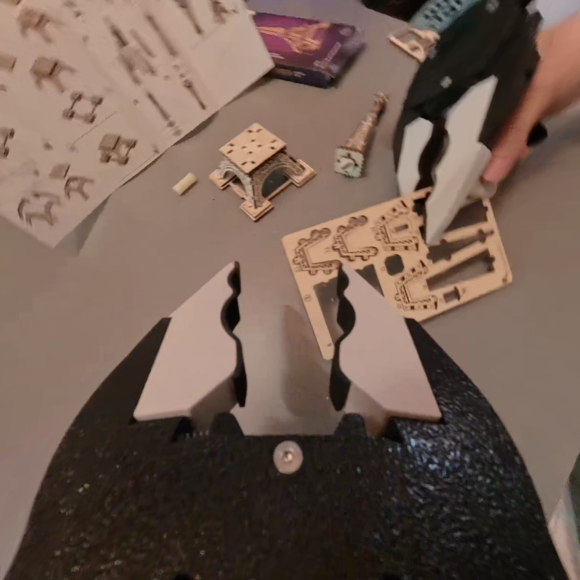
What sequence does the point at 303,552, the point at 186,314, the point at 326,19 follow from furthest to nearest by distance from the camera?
1. the point at 326,19
2. the point at 186,314
3. the point at 303,552

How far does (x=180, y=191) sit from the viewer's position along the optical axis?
26.4 centimetres

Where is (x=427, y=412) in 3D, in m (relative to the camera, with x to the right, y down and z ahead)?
(0.035, 0.031, 0.062)

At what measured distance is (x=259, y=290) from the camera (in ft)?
0.721

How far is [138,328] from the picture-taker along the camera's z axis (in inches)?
8.70

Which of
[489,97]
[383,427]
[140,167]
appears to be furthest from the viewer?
[140,167]

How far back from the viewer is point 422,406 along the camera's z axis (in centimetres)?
6.3

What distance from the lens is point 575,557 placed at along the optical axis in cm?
17.2

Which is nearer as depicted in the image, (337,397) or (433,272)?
(337,397)

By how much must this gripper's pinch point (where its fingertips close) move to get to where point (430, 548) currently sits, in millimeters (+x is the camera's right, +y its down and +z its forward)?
(23, 56, -113)

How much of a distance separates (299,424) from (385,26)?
0.488 metres

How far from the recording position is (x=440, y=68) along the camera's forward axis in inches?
7.16

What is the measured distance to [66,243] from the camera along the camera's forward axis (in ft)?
0.869

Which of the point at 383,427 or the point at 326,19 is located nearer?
the point at 383,427

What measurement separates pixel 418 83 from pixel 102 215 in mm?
335

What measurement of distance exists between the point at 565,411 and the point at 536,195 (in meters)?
0.178

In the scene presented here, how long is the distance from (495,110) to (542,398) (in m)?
0.190

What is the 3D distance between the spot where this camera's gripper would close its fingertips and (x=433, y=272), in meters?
0.113

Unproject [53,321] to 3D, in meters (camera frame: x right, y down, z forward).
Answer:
(-0.227, 0.030, 0.234)

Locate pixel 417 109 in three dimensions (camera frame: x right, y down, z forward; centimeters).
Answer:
(10.5, -14.8, 19.9)

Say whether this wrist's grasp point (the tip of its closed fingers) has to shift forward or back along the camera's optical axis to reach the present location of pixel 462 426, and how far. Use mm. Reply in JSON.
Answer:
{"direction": "back", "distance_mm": 94}

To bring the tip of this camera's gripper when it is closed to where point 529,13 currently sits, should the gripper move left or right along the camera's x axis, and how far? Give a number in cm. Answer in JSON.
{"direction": "right", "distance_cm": 14.0}

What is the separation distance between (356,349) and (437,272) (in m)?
0.142

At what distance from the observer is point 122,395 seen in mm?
65

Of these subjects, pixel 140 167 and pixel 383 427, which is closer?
pixel 383 427

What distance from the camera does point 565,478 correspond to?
0.151 m

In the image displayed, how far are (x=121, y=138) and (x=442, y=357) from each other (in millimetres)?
354
